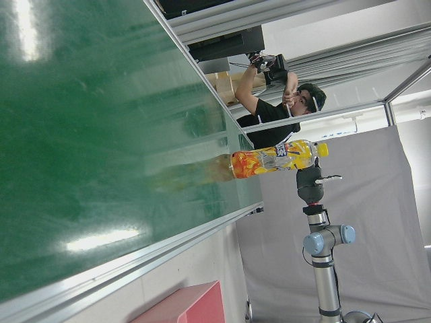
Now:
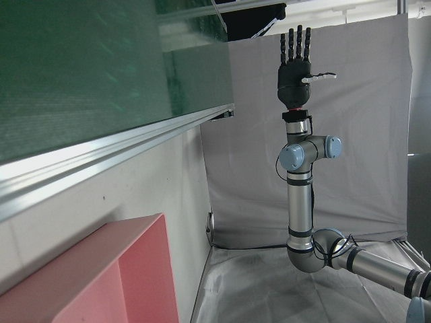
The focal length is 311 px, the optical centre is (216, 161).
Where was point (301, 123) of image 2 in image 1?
[319, 215]
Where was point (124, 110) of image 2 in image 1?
[218, 209]
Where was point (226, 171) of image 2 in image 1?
[260, 261]
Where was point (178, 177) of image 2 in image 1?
[221, 263]
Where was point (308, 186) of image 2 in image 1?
[331, 268]
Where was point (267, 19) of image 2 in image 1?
[285, 133]
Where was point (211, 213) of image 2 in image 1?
[248, 303]
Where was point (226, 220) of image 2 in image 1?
[263, 309]
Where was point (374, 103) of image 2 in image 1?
[383, 196]
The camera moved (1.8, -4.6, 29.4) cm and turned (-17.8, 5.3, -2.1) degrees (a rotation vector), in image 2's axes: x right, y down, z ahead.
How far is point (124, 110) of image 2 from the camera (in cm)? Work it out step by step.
Match in image 1: (218, 209)
Lens distortion: small
Without the rotation = (218, 209) rotated by (17.8, -5.3, 2.1) degrees = (189, 111)
Parallax in x = 189 - 124 = 65 px
Pixels from centre = 189 - 216 = -27 px
Depth = (focal length · move right - pixels from centre · move ahead) / parallax = (311 · 1.8 - (-27) · 29.4) / 65 = (559.8 - (-793.8)) / 65 = 1353.6 / 65 = 20.8 cm
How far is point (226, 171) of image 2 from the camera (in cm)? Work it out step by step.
Match in image 1: (260, 261)
Lens distortion: small
Without the rotation = (260, 261) rotated by (17.8, -5.3, 2.1) degrees = (228, 162)
Parallax in y = 162 - 171 = -9 px, too small to triangulate
Depth ≈ 152.0 cm
